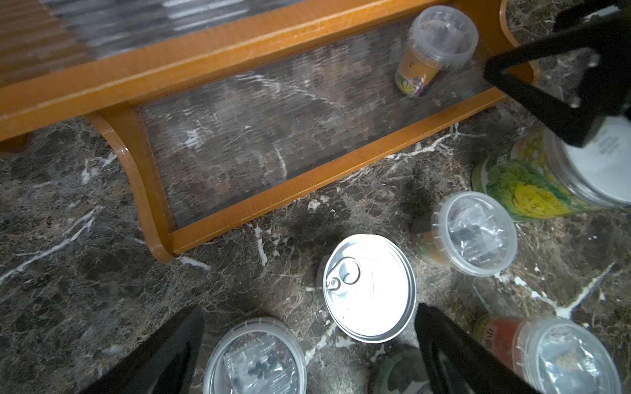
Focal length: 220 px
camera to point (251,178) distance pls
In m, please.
Roughly 0.252 meters from the viewpoint.
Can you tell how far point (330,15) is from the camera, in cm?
Point (330,15) sits about 11.8 centimeters away.
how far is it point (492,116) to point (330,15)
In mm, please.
~312 millimeters
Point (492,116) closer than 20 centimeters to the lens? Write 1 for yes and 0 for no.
0
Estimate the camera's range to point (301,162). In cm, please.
That's 26.5 centimeters.
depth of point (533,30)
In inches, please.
Maybe 14.4 inches.
